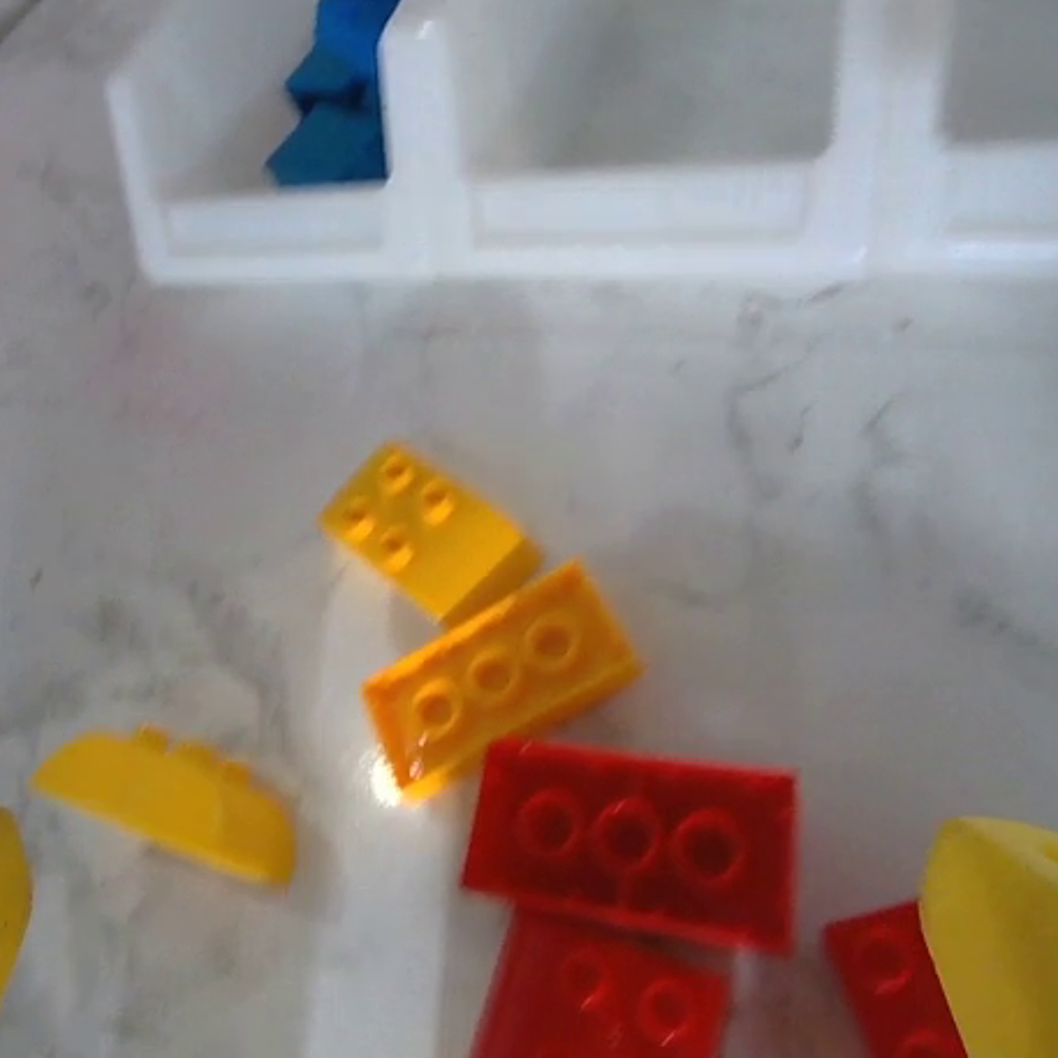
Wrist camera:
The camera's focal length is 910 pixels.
Looking through the camera, how would the yellow brick located at 545,654 have to move, left/right, up/down and forward/back, to end up at the yellow block located at 184,797? A rough figure will do.
Answer: Left by 3 inches / down by 1 inch / back by 0 inches
Which horizontal direction in the frame leads the yellow block located at 184,797 to the yellow lego located at 415,524?
Answer: Right
Down or up: in the picture, where is the yellow lego located at 415,524 compared with the yellow block located at 184,797?
Answer: Up
Does the yellow block located at 184,797 span more than 1.8 inches in width? Yes or no?
Answer: No
